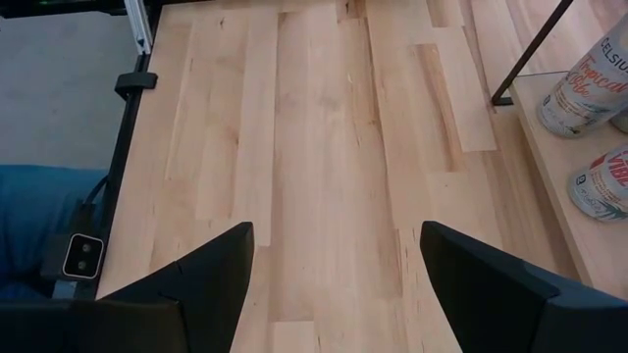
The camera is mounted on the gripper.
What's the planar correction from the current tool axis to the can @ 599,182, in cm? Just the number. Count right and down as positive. (23.7, 4.3)
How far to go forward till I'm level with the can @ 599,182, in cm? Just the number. 15.9
